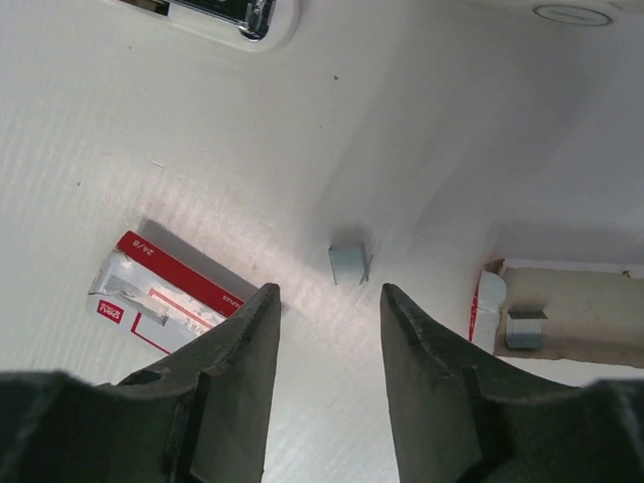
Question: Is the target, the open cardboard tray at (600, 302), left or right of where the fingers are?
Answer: It's right for the open cardboard tray at (600, 302).

